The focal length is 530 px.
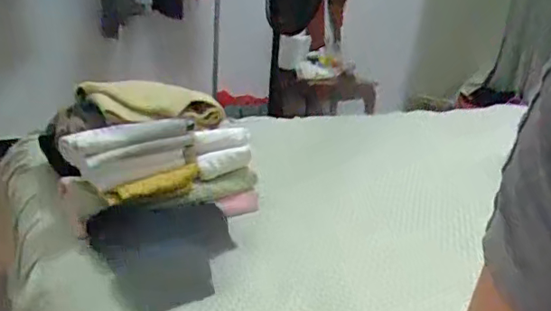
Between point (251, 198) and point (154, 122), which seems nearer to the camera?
point (154, 122)

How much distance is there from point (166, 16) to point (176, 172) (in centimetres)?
124.3

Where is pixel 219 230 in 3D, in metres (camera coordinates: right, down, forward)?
(-0.113, 0.151, 1.068)

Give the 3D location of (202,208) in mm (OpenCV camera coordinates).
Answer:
(-138, 101, 1016)

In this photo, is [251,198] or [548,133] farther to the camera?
[251,198]

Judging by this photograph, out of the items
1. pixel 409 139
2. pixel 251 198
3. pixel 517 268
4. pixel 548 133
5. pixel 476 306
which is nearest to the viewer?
pixel 548 133

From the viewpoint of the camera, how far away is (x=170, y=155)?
0.970 m

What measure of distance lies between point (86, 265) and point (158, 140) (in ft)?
0.775

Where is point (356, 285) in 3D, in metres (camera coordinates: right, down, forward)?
(0.130, 0.208, 0.857)

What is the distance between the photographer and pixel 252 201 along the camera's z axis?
3.630 feet

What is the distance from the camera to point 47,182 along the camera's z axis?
1.253 m

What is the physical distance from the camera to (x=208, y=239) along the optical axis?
104.8 centimetres

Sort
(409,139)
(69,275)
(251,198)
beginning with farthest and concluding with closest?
(409,139) > (251,198) > (69,275)

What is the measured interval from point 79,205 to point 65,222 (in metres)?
0.070

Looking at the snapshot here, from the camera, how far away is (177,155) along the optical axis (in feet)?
3.229

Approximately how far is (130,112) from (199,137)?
13.9 cm

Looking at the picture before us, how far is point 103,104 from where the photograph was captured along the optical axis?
3.394 feet

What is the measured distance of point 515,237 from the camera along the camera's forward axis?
0.948 ft

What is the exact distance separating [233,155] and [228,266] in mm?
263

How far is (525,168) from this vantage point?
26.2cm

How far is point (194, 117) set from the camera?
1032 millimetres

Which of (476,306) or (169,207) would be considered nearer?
(476,306)

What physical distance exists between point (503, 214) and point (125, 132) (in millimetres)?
748
